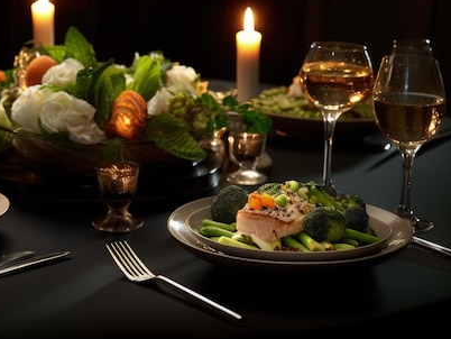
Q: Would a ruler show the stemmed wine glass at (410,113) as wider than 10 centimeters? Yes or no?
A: no
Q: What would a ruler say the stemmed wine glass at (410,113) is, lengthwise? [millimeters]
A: 215
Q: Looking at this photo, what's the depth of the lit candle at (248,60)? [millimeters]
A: 2302
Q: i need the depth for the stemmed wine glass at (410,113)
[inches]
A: 76.5
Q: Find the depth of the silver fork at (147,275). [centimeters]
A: 175.7
